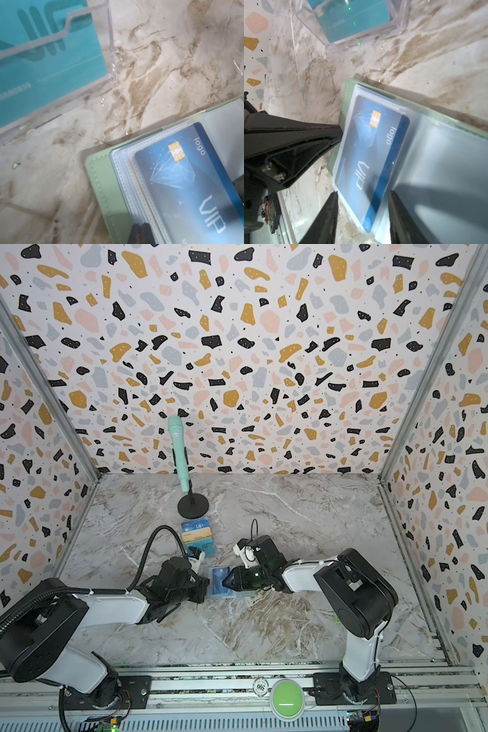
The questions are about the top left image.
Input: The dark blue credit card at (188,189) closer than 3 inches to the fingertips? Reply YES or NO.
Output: YES
